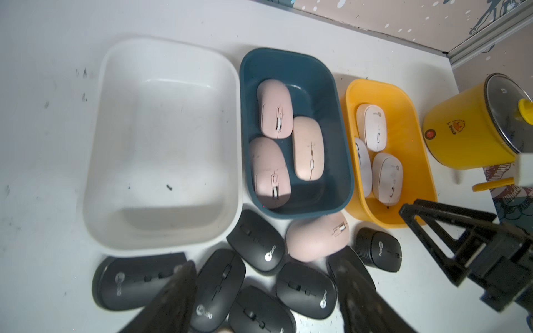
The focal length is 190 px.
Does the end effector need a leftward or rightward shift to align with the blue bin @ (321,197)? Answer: Right
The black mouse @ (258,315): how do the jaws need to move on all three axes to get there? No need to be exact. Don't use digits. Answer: One centimetre left; eighteen centimetres down; seven centimetres forward
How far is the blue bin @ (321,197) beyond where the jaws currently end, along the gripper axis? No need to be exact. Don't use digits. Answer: Twenty centimetres
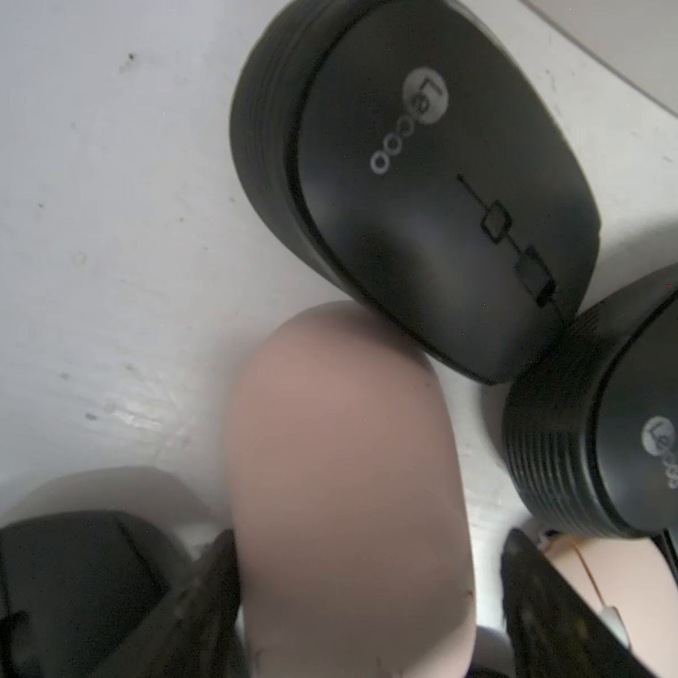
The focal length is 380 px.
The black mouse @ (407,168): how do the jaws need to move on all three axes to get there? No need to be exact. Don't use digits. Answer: One centimetre right; eight centimetres up; two centimetres forward
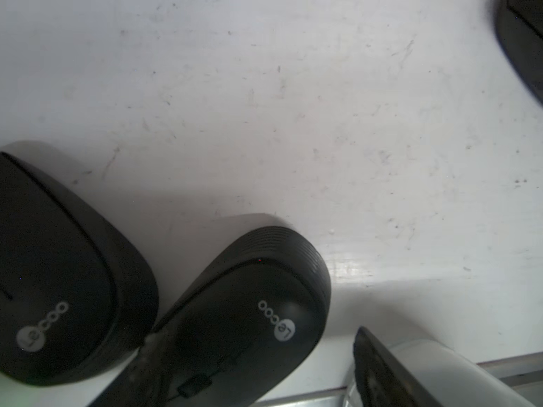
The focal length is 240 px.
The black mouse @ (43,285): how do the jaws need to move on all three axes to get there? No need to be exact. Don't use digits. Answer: Eight centimetres left; three centimetres up; zero centimetres back
